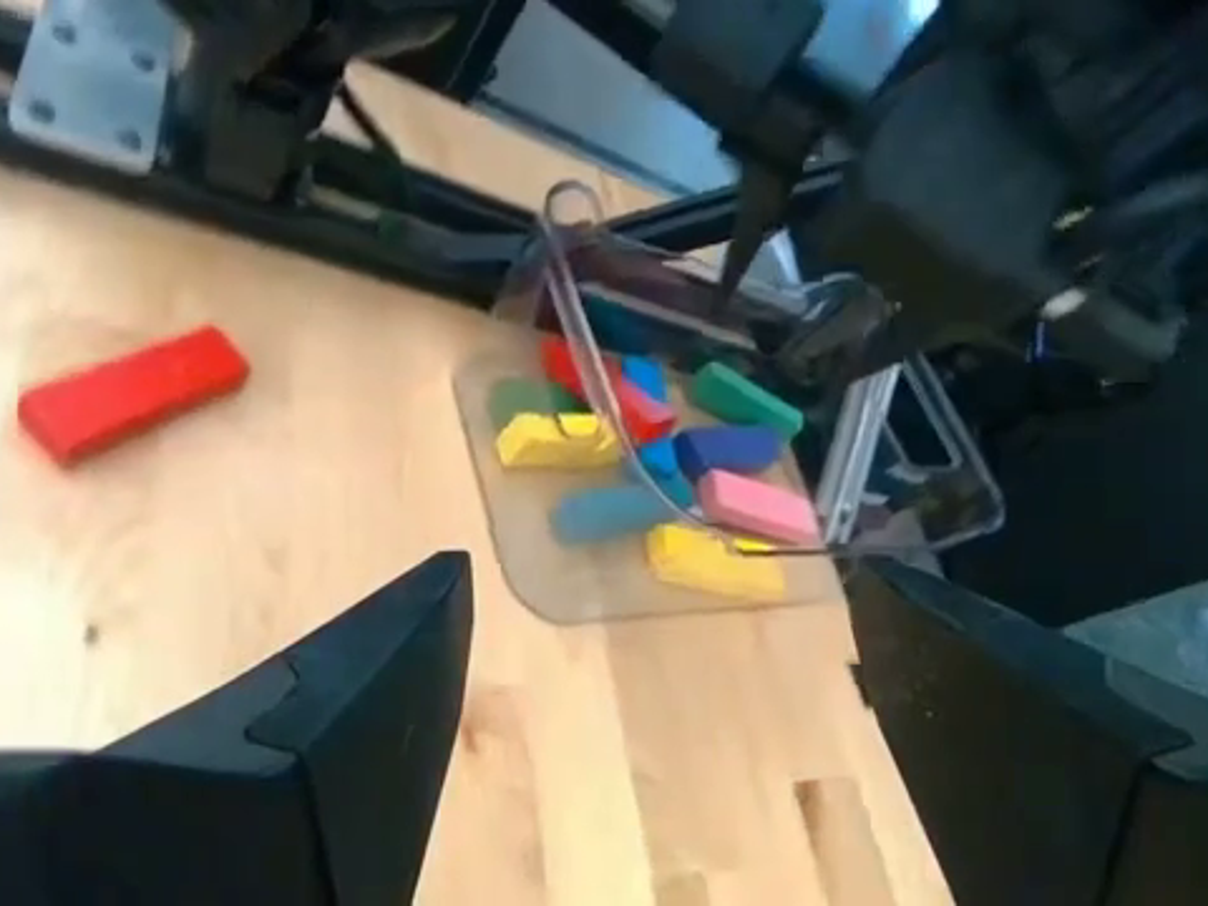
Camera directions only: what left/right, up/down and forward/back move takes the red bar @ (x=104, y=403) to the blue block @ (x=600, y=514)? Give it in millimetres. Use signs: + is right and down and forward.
173, 46, 123
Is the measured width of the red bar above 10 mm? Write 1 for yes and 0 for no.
1
